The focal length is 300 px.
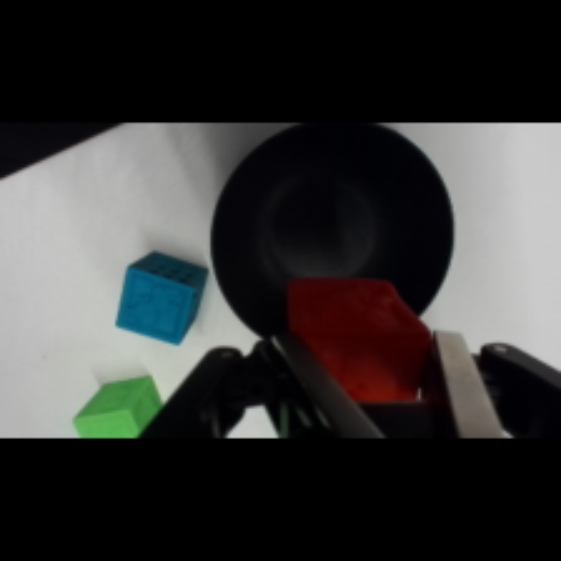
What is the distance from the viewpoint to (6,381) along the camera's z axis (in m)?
0.33

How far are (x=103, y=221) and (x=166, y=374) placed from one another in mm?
165

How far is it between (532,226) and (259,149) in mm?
250

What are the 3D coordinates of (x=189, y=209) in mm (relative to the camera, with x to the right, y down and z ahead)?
(-83, -68, 273)

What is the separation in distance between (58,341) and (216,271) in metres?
0.21

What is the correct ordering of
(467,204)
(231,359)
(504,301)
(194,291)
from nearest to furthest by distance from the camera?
(231,359)
(194,291)
(467,204)
(504,301)

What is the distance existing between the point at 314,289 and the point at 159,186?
19.7 centimetres

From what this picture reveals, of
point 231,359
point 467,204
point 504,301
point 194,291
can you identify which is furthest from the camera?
point 504,301

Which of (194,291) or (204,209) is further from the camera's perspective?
(204,209)

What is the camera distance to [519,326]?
0.30 metres

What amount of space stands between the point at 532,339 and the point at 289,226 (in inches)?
10.42

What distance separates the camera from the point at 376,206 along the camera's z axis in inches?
10.46

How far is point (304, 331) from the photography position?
0.371 feet

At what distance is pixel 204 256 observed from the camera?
0.28 m

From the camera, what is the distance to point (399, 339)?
0.11 metres

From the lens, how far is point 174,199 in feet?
0.89

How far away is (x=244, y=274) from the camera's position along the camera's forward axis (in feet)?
0.85

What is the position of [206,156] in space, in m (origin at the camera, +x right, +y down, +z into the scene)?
(-0.064, -0.110, 0.260)

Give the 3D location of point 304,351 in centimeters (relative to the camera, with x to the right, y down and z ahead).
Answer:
(0.7, 2.2, 9.8)

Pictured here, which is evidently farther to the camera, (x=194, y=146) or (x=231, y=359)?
(x=194, y=146)

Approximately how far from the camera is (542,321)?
29.4 centimetres

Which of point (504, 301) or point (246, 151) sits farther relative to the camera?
point (504, 301)

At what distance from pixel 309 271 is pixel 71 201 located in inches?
8.85
